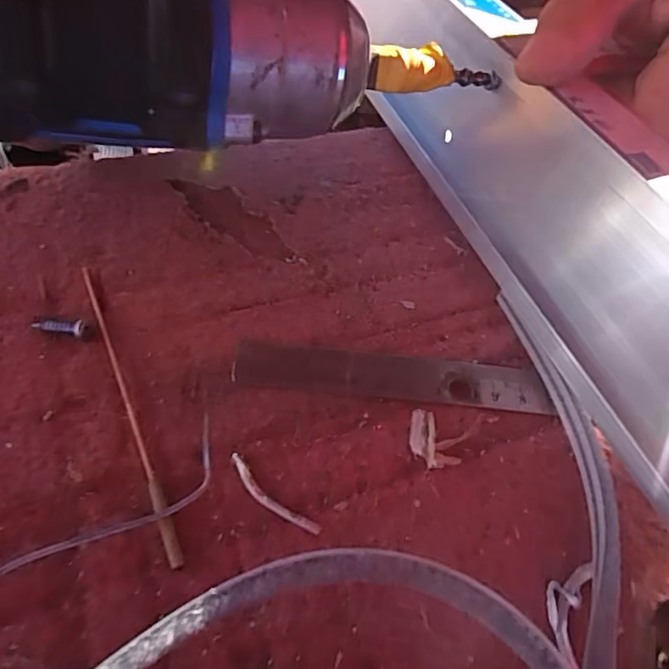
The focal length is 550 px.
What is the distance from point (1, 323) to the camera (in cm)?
18.5

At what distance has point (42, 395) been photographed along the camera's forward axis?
0.570 feet

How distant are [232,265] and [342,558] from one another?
122mm

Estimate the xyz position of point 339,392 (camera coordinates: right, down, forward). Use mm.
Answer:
(2, 19, 189)

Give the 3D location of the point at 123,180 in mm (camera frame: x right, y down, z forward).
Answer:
(-89, -65, 228)

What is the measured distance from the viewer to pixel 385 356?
20.0 cm

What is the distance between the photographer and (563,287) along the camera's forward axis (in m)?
0.196

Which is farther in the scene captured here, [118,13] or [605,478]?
[605,478]

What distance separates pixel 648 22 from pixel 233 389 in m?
0.187

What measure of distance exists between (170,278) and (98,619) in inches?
4.30

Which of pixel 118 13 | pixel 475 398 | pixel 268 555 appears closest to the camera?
pixel 118 13

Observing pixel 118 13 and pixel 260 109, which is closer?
pixel 118 13

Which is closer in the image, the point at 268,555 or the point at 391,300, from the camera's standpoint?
the point at 268,555

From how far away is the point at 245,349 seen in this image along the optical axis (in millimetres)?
192

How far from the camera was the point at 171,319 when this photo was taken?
0.196m

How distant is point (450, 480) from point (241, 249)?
115 mm

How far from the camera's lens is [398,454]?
0.180 m

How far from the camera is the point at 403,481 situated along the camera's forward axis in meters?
0.174

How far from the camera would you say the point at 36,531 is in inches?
6.00

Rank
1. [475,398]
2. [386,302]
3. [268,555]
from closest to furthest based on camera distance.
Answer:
[268,555], [475,398], [386,302]

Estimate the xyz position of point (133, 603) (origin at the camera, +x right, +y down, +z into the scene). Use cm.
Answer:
(-5.0, 6.6, 14.6)

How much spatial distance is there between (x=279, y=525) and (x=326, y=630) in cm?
2.9

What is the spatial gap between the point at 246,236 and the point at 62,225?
70 mm
